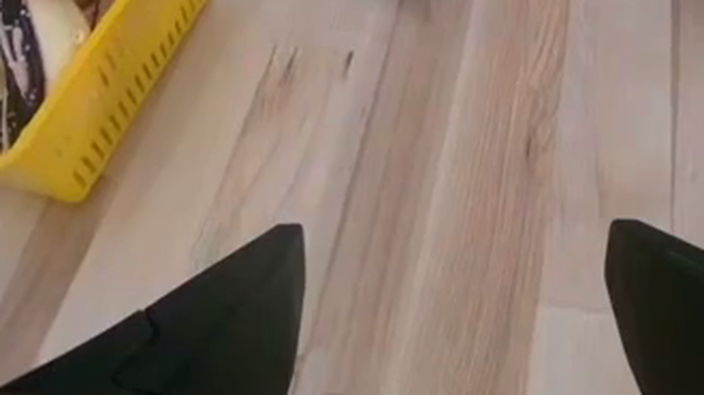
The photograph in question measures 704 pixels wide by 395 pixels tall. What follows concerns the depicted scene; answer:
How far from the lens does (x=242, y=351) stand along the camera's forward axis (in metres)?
0.078

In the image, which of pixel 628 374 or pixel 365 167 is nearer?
pixel 628 374

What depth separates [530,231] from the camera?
25.5cm

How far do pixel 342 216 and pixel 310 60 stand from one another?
0.083 m

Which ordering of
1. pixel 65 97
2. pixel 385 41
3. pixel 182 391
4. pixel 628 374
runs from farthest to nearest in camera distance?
pixel 385 41 > pixel 65 97 > pixel 628 374 > pixel 182 391

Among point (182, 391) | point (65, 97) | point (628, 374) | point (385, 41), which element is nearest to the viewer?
point (182, 391)

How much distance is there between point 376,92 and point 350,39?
1.36 inches

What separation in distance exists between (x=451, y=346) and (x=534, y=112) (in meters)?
0.103

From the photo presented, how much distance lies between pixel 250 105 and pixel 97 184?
73 millimetres

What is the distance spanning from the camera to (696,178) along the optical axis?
0.824 ft

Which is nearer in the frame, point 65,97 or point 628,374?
point 628,374

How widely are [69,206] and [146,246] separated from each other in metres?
0.044

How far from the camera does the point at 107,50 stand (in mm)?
275

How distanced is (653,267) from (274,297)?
0.049 meters

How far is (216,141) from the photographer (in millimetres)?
303

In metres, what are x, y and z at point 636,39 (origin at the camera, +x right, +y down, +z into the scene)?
(0.124, -0.068, 0.286)

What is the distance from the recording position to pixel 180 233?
28.4cm

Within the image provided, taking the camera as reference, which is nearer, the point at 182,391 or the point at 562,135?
the point at 182,391

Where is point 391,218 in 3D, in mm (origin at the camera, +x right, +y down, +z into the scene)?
(16, 8, 268)

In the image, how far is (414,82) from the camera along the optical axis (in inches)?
11.73

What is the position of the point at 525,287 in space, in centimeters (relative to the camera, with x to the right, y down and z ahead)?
(6.2, 3.1, 24.5)

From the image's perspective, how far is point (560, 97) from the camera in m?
0.280

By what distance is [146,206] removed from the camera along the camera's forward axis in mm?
293
